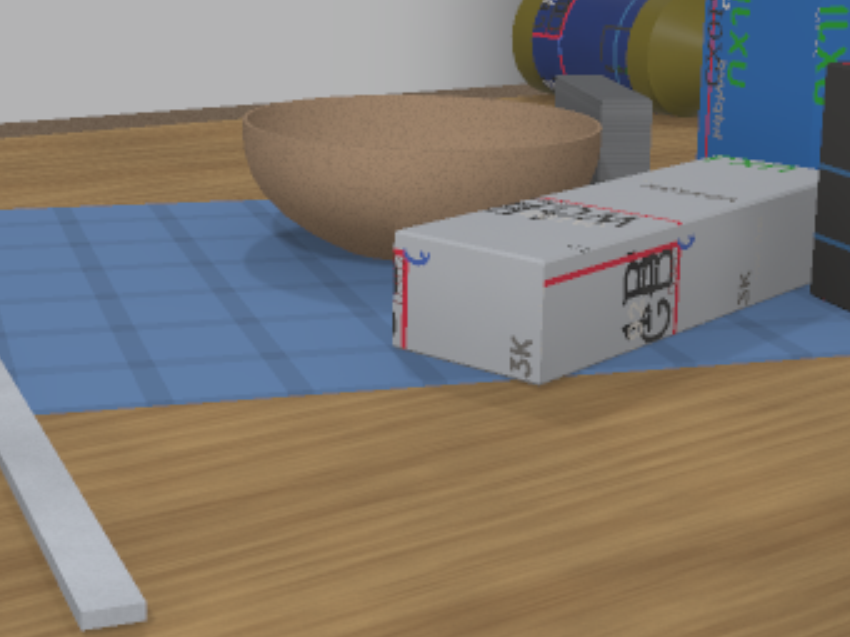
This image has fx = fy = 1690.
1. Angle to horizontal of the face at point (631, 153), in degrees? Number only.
90
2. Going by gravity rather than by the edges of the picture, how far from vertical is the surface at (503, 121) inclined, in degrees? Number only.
6
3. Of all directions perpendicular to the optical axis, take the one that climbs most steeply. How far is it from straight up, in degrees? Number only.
16
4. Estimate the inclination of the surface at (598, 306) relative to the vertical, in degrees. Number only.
0
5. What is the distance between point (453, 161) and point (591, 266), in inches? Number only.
3
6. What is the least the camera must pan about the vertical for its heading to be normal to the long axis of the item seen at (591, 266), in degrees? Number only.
50
